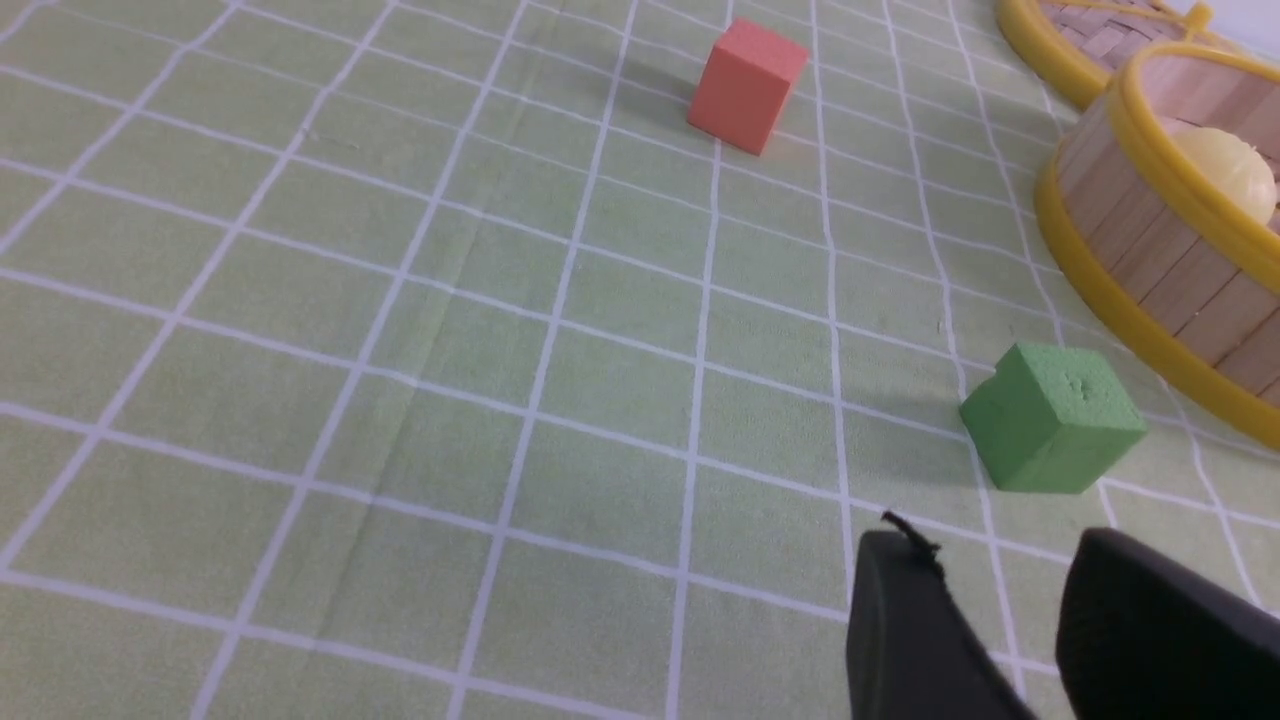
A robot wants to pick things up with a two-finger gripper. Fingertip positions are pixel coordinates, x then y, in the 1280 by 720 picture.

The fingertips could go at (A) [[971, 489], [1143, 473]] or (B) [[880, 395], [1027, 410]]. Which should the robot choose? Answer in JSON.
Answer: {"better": "A", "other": "finger_hits_object"}

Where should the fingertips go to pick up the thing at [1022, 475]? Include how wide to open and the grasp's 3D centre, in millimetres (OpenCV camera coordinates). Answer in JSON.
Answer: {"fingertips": [[956, 347], [1098, 543]], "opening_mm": 80, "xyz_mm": [123, 22, 296]}

